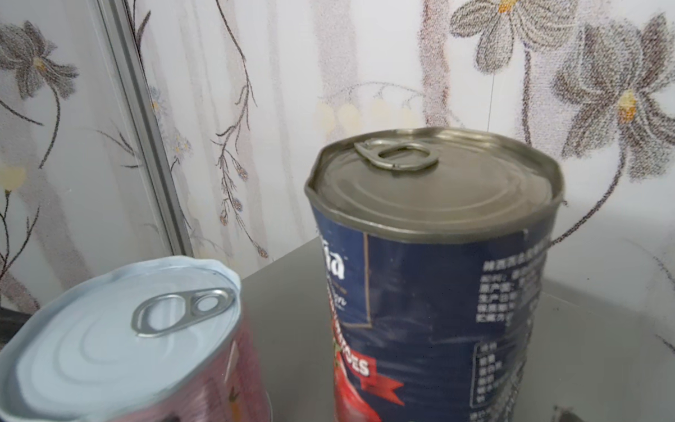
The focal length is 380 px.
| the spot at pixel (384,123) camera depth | 16 in |
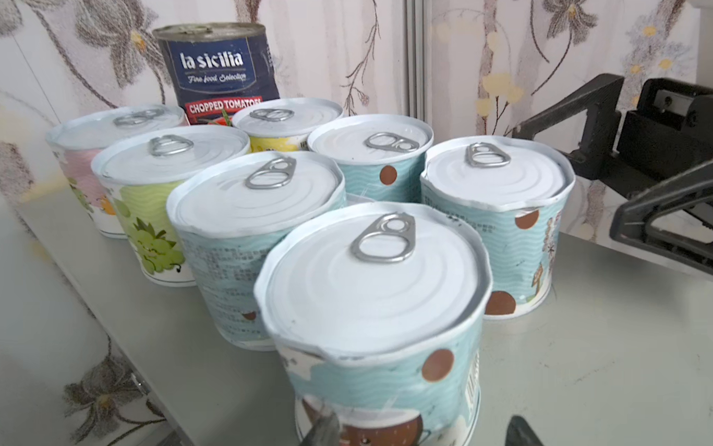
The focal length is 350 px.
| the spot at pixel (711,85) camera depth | 6 in |
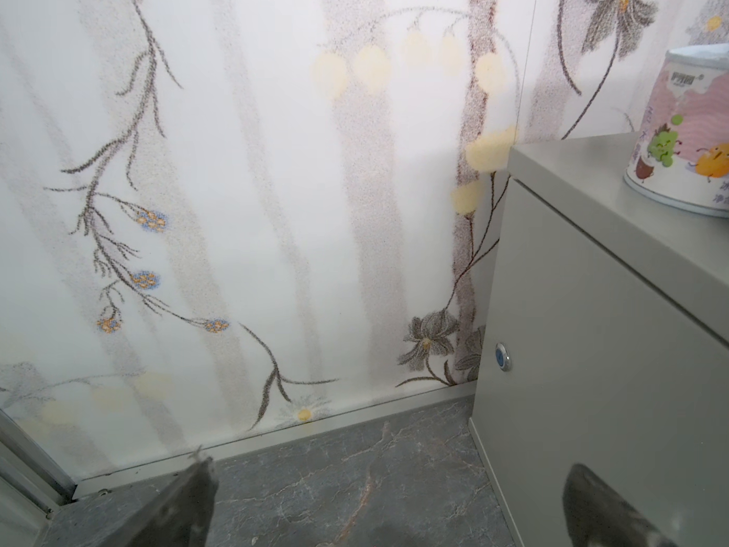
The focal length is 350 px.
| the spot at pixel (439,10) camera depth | 12 in |
